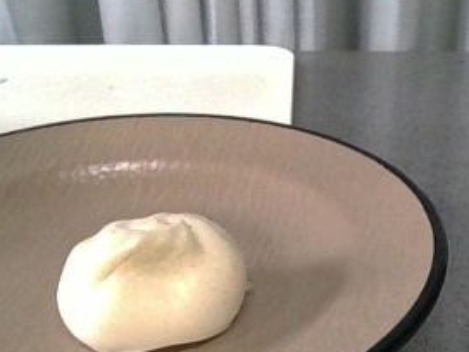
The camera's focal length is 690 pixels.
(1) What length does the cream-white bun @ (157,280) have?
[A] 2.4 inches
[B] 1.1 inches
Solution: A
(2) Before I pick it up, is the cream-white bun @ (157,280) wider than 3 inches?
[A] No
[B] Yes
Solution: A
